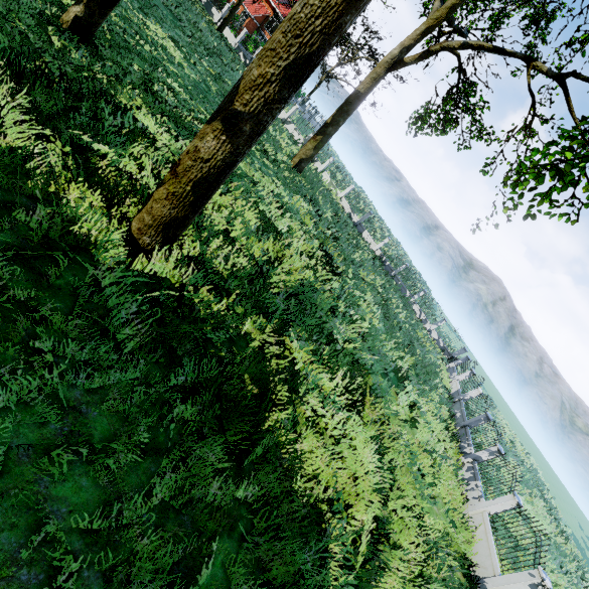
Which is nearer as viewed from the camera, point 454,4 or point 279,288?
point 279,288

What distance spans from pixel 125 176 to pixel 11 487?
6905 mm

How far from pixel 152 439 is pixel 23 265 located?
3.39 meters

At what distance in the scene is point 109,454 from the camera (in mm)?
4588

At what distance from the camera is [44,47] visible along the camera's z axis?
8623 millimetres

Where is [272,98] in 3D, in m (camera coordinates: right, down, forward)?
(-0.35, -3.14, 5.12)

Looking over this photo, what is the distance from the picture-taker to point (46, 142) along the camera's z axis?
6858 mm

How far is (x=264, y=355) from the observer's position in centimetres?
852

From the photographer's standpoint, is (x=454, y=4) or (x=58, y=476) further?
(x=454, y=4)

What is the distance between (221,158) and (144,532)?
230 inches

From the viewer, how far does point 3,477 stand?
366cm

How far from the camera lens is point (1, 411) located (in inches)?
156

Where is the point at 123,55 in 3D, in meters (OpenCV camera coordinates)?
(-6.31, -8.81, 11.88)

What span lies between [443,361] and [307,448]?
23.7 metres

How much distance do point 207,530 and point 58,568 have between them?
2029 millimetres

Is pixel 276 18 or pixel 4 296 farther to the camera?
pixel 276 18

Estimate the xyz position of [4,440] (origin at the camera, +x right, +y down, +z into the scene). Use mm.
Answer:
(-3363, 1692, 3791)

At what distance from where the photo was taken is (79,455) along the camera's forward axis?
14.1ft

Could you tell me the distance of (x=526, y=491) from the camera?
24.3m

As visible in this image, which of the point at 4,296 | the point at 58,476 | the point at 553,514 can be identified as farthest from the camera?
the point at 553,514

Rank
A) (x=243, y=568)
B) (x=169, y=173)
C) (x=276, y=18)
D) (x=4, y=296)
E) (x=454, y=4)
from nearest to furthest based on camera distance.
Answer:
(x=4, y=296) → (x=243, y=568) → (x=169, y=173) → (x=454, y=4) → (x=276, y=18)

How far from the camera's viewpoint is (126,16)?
14725 millimetres

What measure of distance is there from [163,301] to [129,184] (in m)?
3.45
